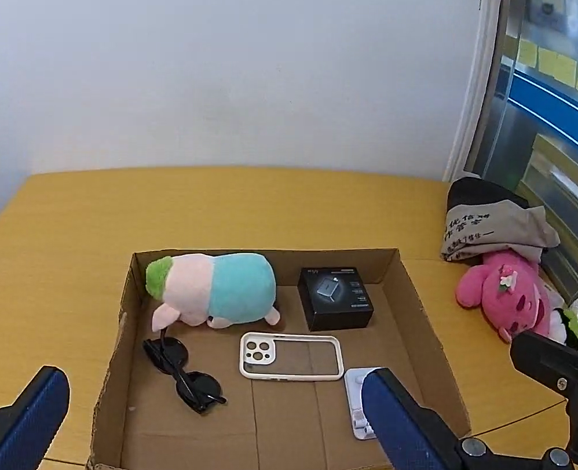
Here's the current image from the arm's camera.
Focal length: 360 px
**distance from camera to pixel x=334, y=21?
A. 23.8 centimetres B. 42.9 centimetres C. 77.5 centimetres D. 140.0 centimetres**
C. 77.5 centimetres

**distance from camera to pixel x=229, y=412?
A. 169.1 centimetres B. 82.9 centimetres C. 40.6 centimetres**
C. 40.6 centimetres

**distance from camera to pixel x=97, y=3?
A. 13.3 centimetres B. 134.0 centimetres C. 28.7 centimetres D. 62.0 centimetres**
D. 62.0 centimetres

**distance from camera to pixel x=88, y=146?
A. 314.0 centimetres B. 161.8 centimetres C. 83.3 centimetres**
C. 83.3 centimetres

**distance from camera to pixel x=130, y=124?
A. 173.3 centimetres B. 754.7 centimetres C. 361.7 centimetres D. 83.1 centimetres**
D. 83.1 centimetres

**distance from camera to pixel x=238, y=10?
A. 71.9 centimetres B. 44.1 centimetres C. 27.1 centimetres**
A. 71.9 centimetres

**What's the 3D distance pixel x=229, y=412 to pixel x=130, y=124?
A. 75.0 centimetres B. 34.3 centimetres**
A. 75.0 centimetres

